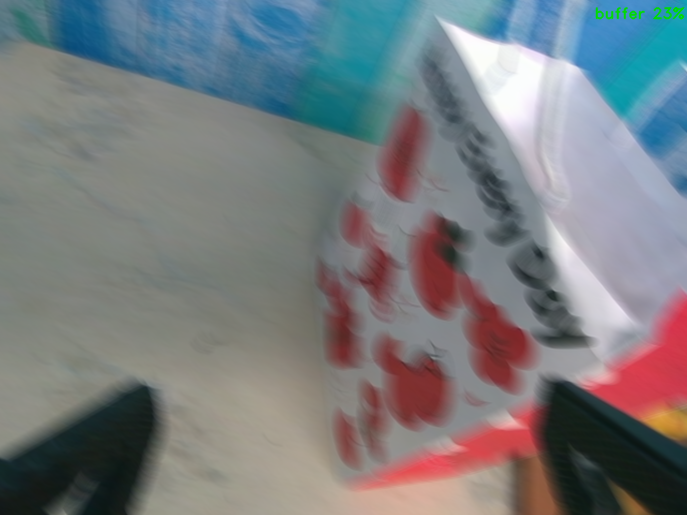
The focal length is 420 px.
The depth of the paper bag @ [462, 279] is 213 millimeters.
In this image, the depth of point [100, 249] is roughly 362 millimeters.
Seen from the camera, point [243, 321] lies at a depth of 375 millimeters.
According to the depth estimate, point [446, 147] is 230 millimeters from the camera.
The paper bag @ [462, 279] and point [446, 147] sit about 74 millimeters from each other.
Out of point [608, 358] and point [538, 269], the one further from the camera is point [538, 269].
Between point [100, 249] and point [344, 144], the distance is 336 millimeters.
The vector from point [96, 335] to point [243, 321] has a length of 115 millimeters.
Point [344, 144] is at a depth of 577 millimeters.
